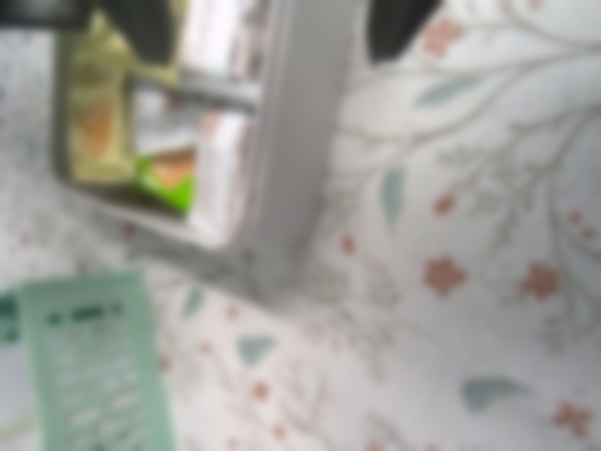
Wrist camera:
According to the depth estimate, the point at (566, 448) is 15.0 centimeters from the camera.
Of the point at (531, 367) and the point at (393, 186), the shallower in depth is the point at (531, 367).
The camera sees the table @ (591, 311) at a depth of 14.7 centimeters.
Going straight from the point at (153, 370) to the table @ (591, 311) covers 27.1 centimeters.
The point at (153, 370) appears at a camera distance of 28.6 centimeters.
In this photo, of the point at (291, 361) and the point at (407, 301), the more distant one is the point at (291, 361).
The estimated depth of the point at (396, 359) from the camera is 18.7 centimeters.
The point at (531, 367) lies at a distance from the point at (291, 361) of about 11.8 centimeters.
